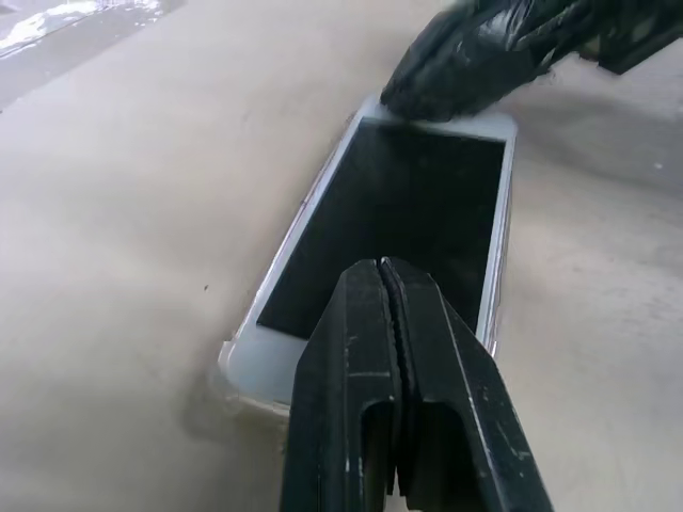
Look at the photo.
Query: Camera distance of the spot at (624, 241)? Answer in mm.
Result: 128 mm from the camera.
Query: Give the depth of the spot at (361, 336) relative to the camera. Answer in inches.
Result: About 2.6 in.
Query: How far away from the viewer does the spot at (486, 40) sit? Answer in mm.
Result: Depth: 130 mm.
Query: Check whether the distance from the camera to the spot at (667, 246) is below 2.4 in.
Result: No
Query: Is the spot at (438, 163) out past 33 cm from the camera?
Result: No
